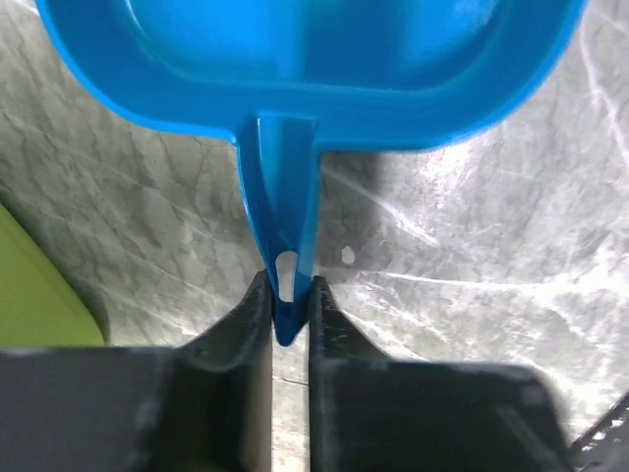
Which is nearest the camera out of pixel <450, 99> and pixel <496, 139>?
[a] pixel <450, 99>
[b] pixel <496, 139>
[a]

camera to pixel <518, 287> distance pls
[a] 0.285 m
[b] 0.144 m
[c] 1.120 m
[d] 0.565 m
[b]

Can you estimate how far pixel <159, 157> is from pixel <131, 126>? (Unit: meters)
0.013 m.

